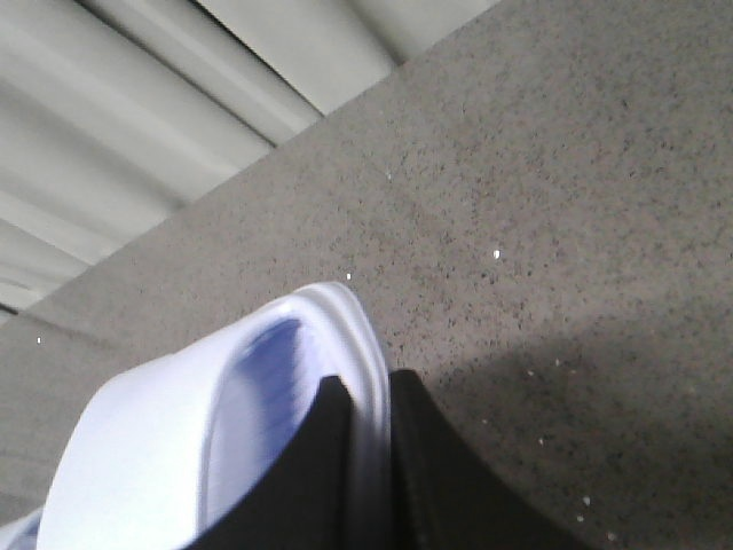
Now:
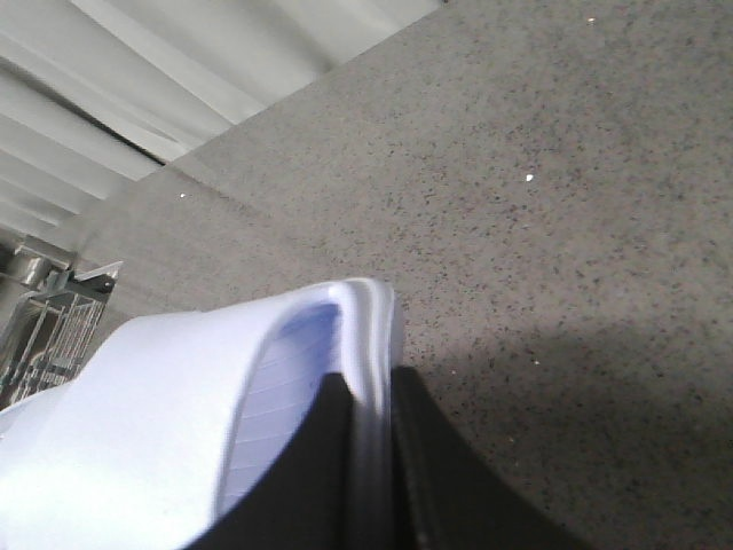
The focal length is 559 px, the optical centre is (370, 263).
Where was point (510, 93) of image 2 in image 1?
[327, 214]
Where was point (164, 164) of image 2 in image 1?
[17, 313]
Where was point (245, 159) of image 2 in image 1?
[104, 296]
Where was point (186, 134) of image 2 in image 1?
[41, 280]
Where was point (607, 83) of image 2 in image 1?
[391, 200]
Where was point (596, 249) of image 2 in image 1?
[396, 323]
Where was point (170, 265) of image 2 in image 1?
[28, 412]
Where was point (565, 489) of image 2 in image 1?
hidden
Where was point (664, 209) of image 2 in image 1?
[435, 286]
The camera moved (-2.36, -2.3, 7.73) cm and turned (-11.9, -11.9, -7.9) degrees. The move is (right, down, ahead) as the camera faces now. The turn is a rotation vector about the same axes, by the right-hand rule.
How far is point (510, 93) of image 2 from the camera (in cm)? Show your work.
Same point in image 1: (327, 214)
Lens distortion: small
With the camera's turn undone = (327, 214) rotated by (11.9, 11.9, 7.9) degrees = (460, 95)
Disparity in x = 460 - 510 = -50 px
Pixels from centre = 460 - 370 = 90 px
Depth = (focal length · move right - pixels from centre · move ahead) / disparity = (559 · (-2.36) - 90 · 7.73) / (-50) = (-1319.24 - 695.7) / (-50) = -2014.94 / (-50) = 40.3 cm
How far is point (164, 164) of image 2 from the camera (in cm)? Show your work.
Same point in image 1: (17, 313)
Lens distortion: small
With the camera's turn undone = (17, 313) rotated by (11.9, 11.9, 7.9) degrees = (164, 160)
Disparity in y = 160 - 164 = -4 px, too small to triangulate
Estimated depth ≈ 95.4 cm
